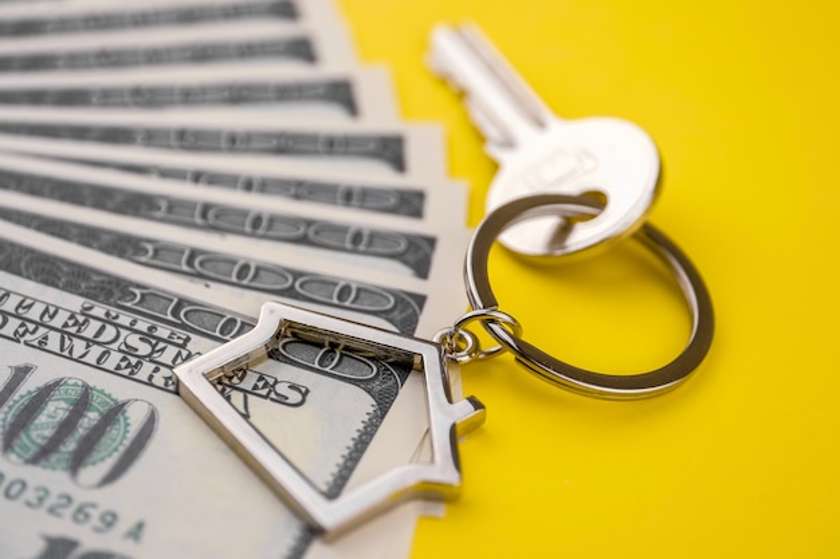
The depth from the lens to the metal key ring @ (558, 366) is 132 mm.
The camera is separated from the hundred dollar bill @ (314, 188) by 163 mm.
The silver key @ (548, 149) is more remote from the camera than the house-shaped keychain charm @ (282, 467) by 35 mm.
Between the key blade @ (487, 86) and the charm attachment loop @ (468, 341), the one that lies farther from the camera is the key blade.
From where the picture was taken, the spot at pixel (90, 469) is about 128 mm away.
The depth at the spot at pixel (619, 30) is 183 mm.
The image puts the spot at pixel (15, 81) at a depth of 184 mm.
